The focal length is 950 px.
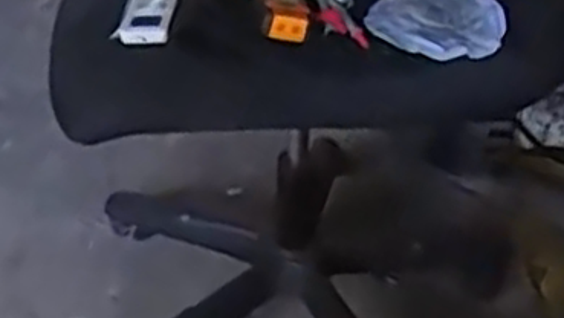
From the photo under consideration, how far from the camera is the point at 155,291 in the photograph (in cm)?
137.9

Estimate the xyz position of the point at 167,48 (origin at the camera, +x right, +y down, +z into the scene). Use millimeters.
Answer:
(-109, -107, 925)

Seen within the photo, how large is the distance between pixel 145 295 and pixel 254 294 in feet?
0.559

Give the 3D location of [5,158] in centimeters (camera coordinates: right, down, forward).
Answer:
(-46.4, -0.2, 166.1)

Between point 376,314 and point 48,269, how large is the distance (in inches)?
19.27

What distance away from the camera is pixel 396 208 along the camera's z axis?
1.540 metres

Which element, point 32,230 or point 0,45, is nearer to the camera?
point 32,230

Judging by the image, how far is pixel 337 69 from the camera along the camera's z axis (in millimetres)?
912

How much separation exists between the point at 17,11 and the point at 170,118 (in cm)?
128.5

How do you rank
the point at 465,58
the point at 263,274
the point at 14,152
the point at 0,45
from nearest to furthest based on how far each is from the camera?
the point at 465,58, the point at 263,274, the point at 14,152, the point at 0,45

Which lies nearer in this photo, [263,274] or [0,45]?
[263,274]

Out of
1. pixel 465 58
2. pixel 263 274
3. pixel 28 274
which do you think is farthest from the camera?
pixel 28 274

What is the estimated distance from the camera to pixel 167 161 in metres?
1.643

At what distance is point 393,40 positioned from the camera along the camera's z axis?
36.73 inches

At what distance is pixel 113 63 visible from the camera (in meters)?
0.926

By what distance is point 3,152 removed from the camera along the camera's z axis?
1.669 metres

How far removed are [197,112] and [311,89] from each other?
109mm

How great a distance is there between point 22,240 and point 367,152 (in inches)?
21.94

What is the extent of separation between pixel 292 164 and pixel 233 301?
224 millimetres

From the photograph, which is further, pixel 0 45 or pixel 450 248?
pixel 0 45

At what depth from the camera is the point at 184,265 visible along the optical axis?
4.559 ft

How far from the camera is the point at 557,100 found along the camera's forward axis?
1637mm

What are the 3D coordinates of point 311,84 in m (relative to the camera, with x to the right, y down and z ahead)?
(0.028, -0.071, 0.912)
